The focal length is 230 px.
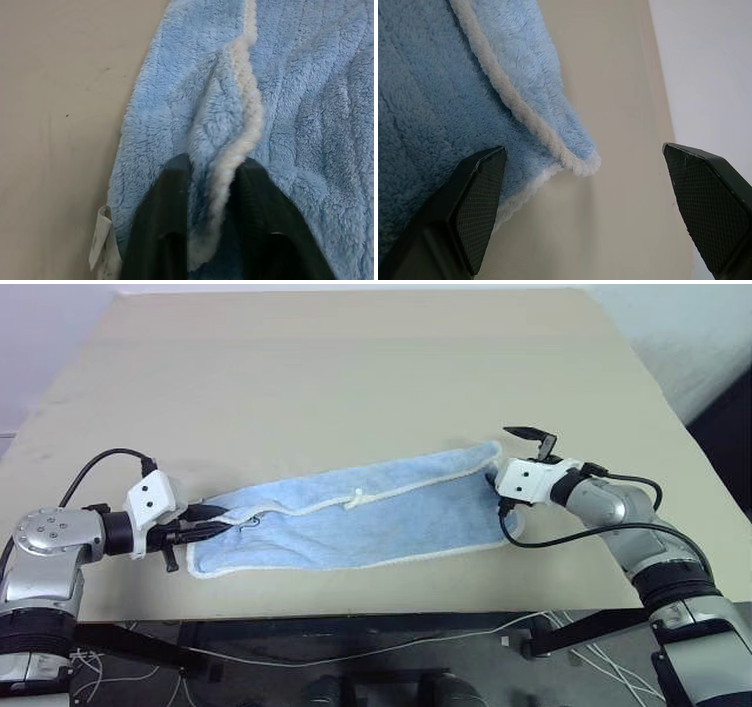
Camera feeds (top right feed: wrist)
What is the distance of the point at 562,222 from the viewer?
126mm

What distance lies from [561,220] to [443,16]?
0.107 metres

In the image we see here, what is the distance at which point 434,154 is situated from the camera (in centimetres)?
7.2

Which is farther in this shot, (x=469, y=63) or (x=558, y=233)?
(x=558, y=233)

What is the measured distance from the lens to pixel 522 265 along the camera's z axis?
0.316 feet

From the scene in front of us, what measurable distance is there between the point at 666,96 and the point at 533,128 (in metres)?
0.424

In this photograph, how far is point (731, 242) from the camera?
6.1 cm

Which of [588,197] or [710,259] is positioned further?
[588,197]

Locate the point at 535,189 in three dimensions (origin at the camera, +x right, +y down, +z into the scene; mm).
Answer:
(-12, 23, 107)

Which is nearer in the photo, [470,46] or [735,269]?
[735,269]

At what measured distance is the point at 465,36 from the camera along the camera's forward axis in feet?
0.279

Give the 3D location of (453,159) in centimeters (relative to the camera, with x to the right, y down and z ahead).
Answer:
(-3.7, 0.6, 7.8)

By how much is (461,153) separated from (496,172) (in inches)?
0.54

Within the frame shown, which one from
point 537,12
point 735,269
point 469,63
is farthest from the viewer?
point 537,12

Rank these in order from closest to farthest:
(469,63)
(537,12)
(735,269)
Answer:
(735,269)
(469,63)
(537,12)

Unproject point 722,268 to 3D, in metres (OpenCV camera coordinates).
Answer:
(0.045, 0.036, 0.065)

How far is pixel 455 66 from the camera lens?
82 millimetres

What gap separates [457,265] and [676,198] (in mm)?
80

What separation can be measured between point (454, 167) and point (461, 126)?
0.048ft

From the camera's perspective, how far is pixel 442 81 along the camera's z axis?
7.8cm

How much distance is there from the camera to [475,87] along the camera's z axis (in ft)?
0.285

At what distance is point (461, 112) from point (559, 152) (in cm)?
4.7

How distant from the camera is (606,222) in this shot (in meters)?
0.169
